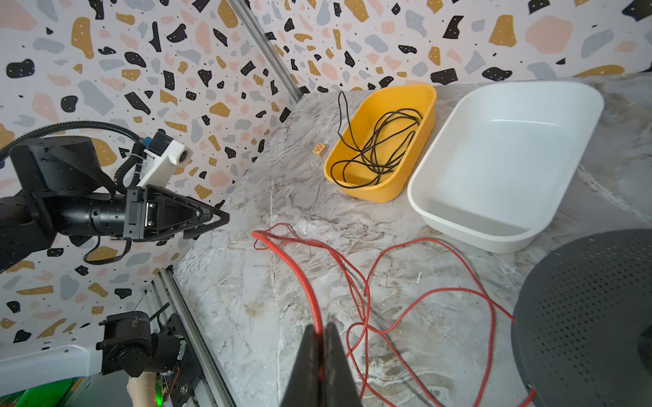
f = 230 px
<question>For this image, determine the depth of point (340, 296). Report lengths in centimeters.</question>
<answer>39.1</answer>
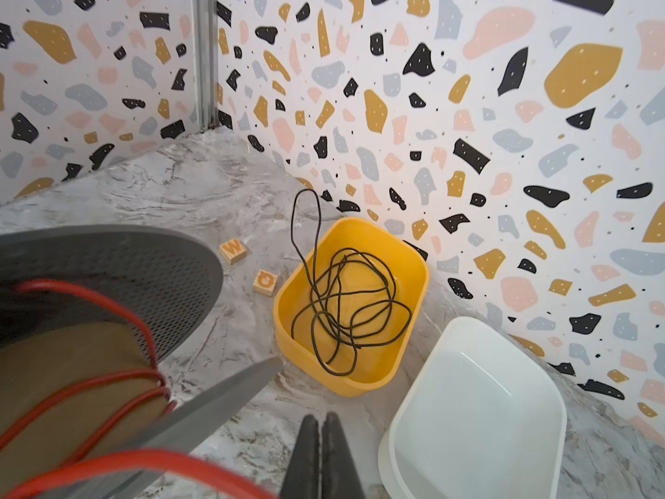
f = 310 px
<question>For this image, determine the depth of point (60, 217). Report lengths in centimeters.</question>
<answer>43.9</answer>
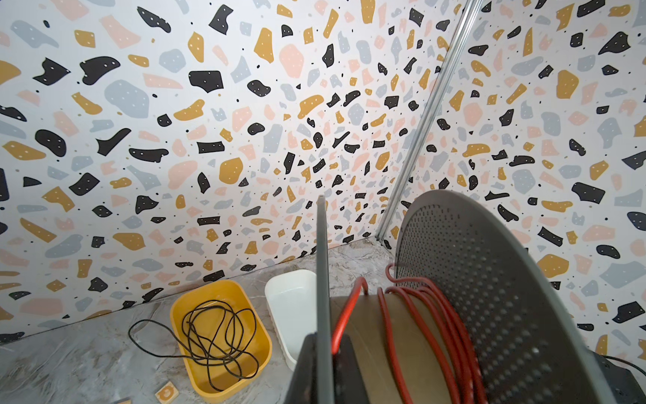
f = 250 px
<question>For this image, determine the depth of point (315, 114). Report lengths in centimeters.</question>
<answer>63.8</answer>
